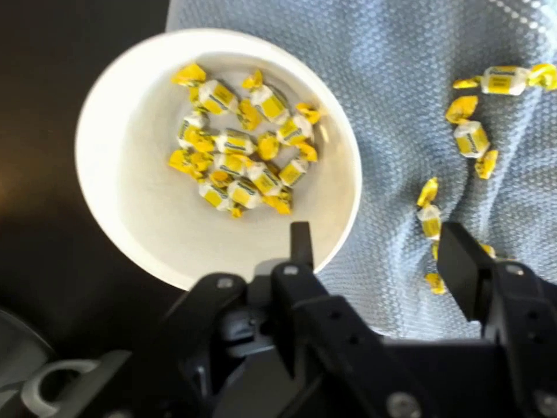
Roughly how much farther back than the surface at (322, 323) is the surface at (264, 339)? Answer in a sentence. Subtracting the depth of the surface at (322, 323) from that of the surface at (264, 339) gives 2.7 centimetres.
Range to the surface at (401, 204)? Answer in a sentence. The depth of the surface at (401, 204) is 28.6 centimetres.
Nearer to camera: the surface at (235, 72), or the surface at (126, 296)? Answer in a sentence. Of the surface at (235, 72) and the surface at (126, 296), the camera is closer to the surface at (235, 72).
